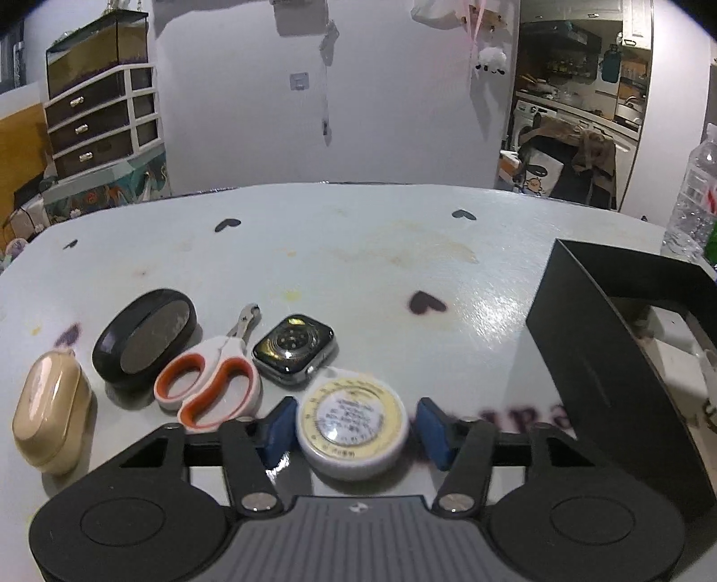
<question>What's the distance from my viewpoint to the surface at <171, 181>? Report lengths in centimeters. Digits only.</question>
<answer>92.7</answer>
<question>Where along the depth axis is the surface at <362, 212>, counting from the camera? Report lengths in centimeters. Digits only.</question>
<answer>33.2</answer>
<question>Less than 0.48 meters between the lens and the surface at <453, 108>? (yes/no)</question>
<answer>no</answer>
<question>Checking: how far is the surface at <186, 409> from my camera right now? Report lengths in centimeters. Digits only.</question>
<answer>15.2</answer>
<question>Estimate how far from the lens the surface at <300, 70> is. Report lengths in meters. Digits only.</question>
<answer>0.743</answer>
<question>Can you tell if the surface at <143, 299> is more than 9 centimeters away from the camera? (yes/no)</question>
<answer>yes</answer>
